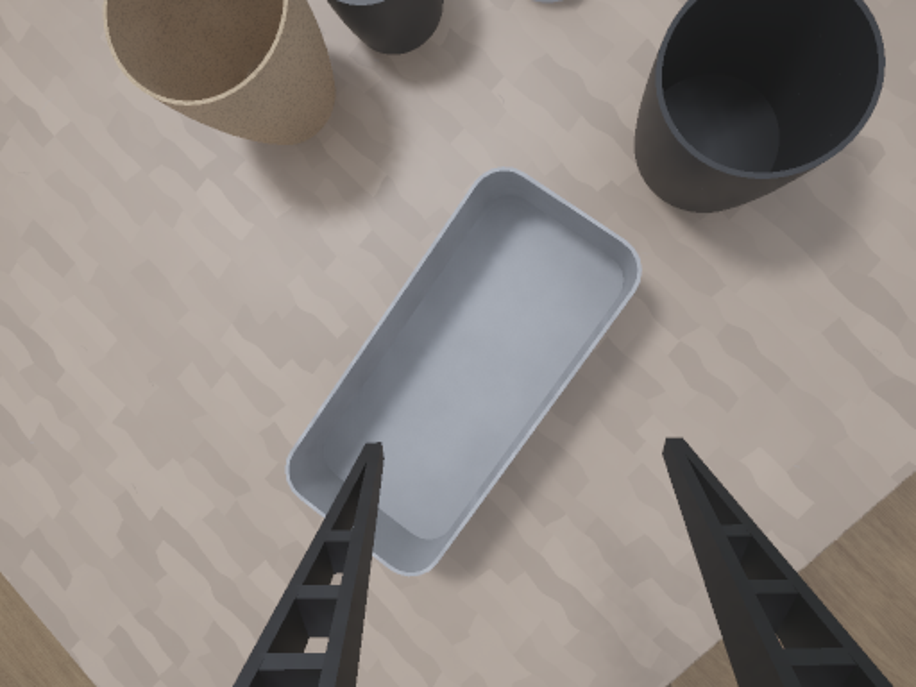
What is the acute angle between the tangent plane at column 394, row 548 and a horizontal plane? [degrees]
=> 90°.
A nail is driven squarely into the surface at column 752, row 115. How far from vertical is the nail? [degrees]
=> 0°.
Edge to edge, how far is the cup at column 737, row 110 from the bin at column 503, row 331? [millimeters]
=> 39 mm.
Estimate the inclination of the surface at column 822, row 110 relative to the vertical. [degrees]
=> 3°.
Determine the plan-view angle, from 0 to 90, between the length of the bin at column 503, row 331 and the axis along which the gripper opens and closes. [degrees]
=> 53°.
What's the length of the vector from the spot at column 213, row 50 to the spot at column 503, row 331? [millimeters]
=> 249 mm.
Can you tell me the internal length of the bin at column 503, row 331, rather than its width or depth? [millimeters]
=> 213 mm.
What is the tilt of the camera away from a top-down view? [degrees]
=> 8°.
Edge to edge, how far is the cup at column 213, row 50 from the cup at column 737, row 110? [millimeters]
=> 171 mm.
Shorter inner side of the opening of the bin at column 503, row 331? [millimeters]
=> 98 mm.
